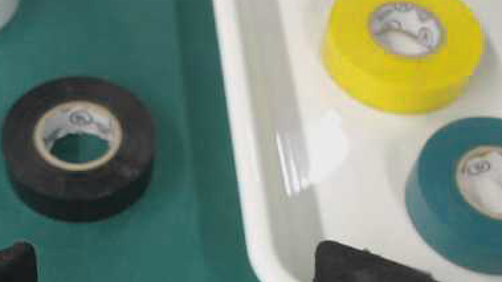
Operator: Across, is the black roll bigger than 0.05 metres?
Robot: yes
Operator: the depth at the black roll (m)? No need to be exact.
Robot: roughly 0.35 metres
